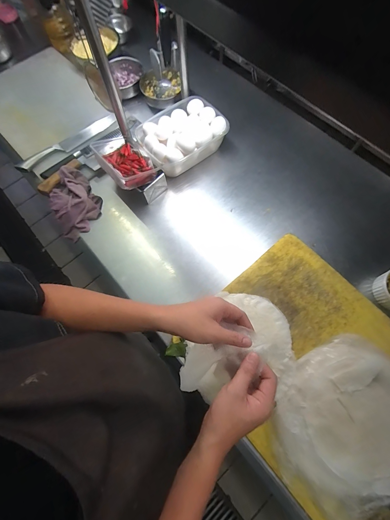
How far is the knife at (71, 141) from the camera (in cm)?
74.2
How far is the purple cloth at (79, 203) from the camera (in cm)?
66.1
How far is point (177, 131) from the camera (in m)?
0.656
